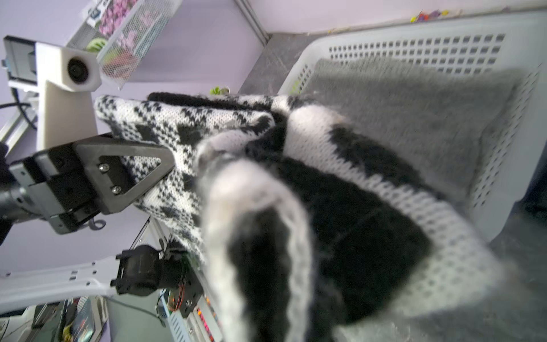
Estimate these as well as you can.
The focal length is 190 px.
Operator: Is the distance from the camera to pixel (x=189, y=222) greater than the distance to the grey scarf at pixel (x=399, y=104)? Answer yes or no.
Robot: no
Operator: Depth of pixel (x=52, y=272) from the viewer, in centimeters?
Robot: 35.8 centimeters
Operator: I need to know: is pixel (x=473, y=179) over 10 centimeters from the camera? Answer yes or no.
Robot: yes
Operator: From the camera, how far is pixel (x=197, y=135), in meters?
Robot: 0.135 meters
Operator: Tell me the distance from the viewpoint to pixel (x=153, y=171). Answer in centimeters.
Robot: 16.0 centimeters
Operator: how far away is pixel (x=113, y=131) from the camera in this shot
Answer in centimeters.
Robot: 16.5 centimeters
